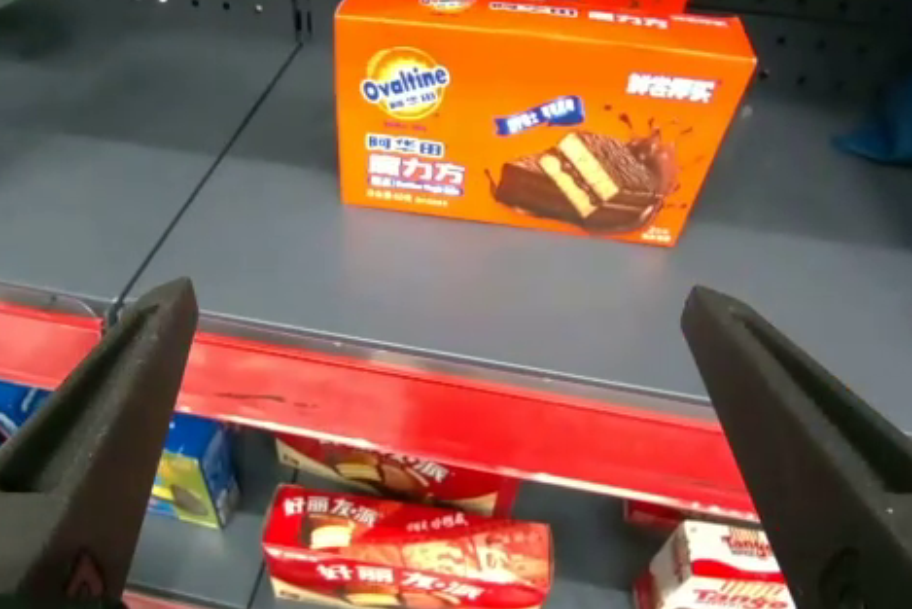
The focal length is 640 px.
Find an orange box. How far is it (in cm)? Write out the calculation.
Position in the image: (533, 115)
Opposite edges: (337, 96), (723, 134)
Size in the image = √((723 - 337)² + (134 - 96)²) = 388 px
Physical size ≈ 16.5 cm
Distance = focal length × physical size / size in the image = 640 × 16.5 / 388 = 27.2 cm
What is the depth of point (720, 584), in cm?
49.5
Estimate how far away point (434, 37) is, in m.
0.26
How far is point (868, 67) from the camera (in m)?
0.41
